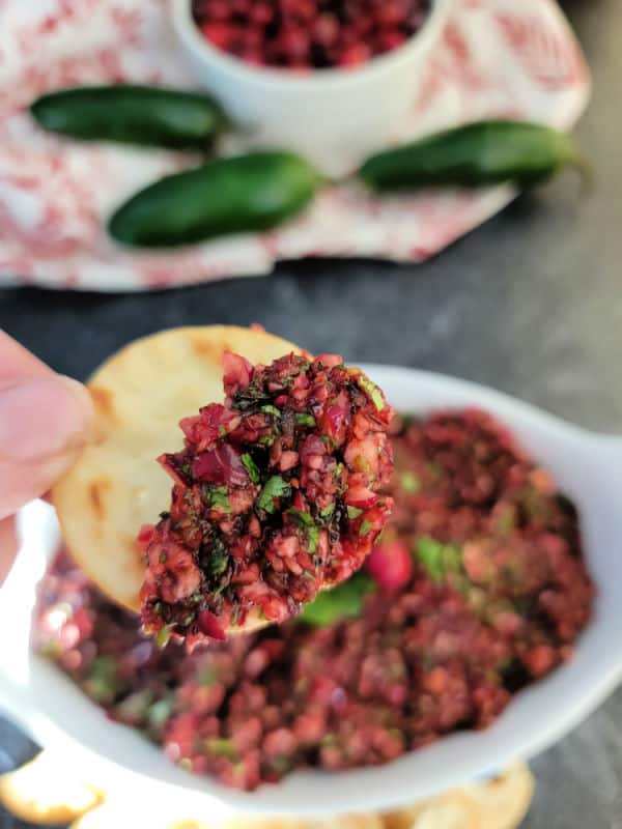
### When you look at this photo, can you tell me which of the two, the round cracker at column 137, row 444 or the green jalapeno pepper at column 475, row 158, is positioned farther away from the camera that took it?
green jalapeno pepper

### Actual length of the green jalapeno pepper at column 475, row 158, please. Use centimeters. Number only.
5.7

